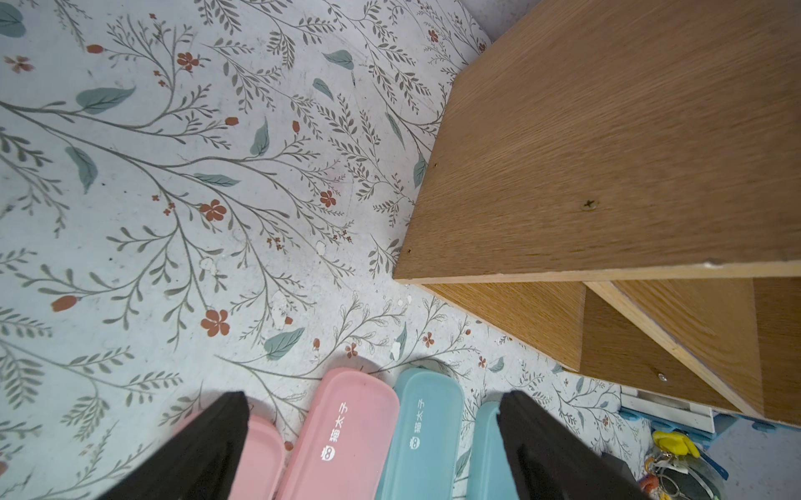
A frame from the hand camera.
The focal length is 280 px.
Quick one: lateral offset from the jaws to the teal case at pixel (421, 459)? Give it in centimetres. right: 3.4 cm
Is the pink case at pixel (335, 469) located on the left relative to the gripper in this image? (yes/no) yes
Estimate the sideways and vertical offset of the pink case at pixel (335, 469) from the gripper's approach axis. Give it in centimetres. left: 3.4 cm, down: 14.3 cm
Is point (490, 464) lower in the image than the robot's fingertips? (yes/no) yes
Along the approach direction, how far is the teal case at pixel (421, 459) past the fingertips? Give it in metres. about 0.076 m
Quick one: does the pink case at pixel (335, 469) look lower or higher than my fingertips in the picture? lower
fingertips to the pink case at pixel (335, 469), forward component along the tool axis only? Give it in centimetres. about 5.3 cm
